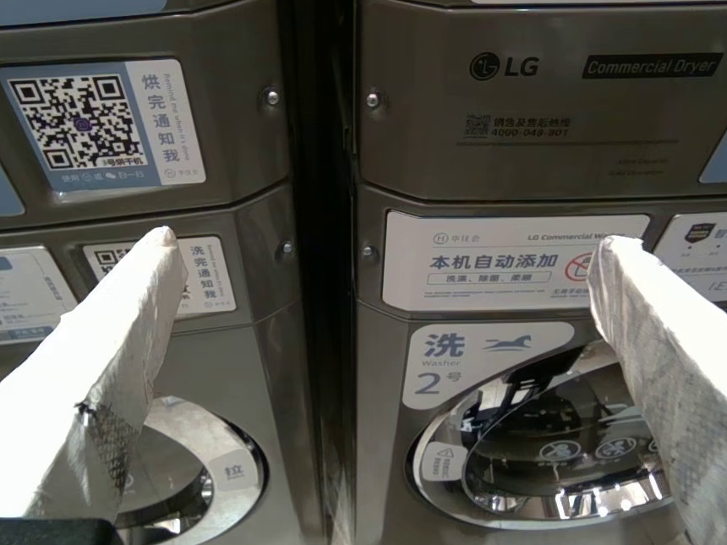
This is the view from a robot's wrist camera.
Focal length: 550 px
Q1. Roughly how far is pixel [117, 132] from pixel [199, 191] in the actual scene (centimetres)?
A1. Approximately 6.2 cm.

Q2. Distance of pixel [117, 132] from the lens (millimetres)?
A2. It's roughly 324 mm from the lens.

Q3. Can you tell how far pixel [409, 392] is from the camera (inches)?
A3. Approximately 22.3 in.

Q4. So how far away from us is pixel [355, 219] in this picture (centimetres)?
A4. It's about 43.2 cm away.

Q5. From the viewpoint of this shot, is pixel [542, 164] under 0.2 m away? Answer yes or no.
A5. no

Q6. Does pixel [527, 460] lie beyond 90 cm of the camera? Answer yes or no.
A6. no

